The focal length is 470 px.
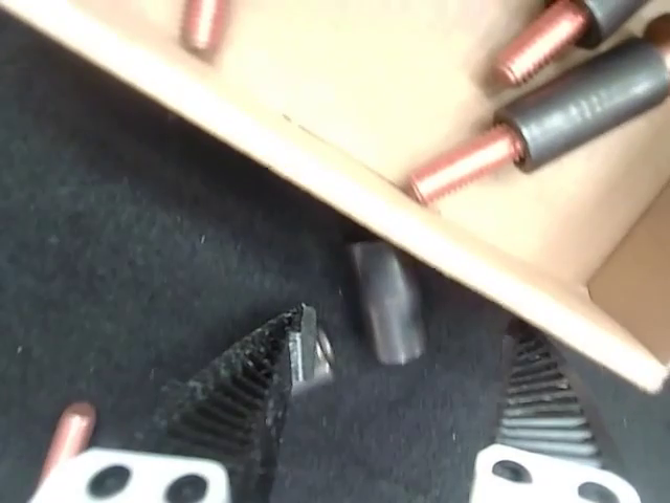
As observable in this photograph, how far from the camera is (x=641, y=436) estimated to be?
0.163 m

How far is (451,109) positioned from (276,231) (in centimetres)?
5.7

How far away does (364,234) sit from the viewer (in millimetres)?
136

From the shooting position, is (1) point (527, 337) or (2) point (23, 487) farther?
(2) point (23, 487)

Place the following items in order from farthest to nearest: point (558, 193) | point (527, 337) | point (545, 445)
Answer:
point (558, 193)
point (527, 337)
point (545, 445)

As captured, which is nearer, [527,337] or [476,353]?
[527,337]

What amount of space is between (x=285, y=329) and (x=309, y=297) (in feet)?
0.072

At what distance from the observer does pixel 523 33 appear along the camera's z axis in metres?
0.112

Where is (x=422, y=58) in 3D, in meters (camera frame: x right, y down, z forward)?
(0.023, -0.047, 0.120)

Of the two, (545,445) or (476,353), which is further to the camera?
(476,353)

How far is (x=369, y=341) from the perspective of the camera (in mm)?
144

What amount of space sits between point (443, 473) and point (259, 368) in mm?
92

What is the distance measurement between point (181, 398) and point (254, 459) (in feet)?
0.061

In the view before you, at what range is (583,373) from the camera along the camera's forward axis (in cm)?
15.4

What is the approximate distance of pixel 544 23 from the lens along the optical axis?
0.109 meters

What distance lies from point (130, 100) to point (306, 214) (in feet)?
0.176

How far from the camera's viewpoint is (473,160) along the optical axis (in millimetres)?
116

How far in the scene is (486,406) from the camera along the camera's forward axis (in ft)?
0.512

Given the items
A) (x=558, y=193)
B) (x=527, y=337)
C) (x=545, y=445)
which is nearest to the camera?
(x=545, y=445)

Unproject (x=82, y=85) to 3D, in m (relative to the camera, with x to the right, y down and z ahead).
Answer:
(-0.063, -0.040, 0.120)

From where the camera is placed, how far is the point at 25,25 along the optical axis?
0.380ft

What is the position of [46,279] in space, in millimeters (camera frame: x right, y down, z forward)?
(-80, 10, 134)
